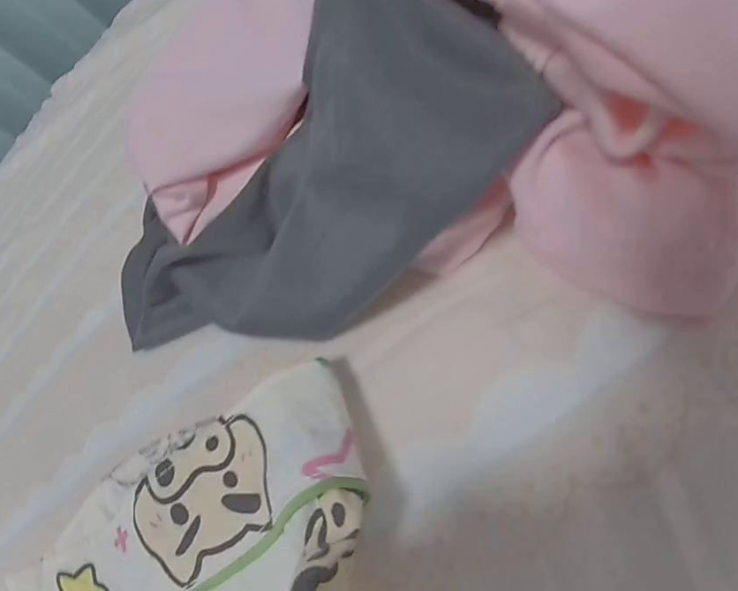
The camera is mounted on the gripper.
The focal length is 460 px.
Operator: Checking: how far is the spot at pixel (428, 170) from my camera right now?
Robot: 0.100 m
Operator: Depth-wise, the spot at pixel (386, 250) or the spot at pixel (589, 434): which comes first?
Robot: the spot at pixel (589, 434)
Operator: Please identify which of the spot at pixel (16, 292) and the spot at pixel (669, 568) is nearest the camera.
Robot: the spot at pixel (669, 568)
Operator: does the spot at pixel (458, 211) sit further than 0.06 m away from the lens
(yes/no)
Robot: yes
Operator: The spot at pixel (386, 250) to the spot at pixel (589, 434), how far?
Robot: 0.062 m
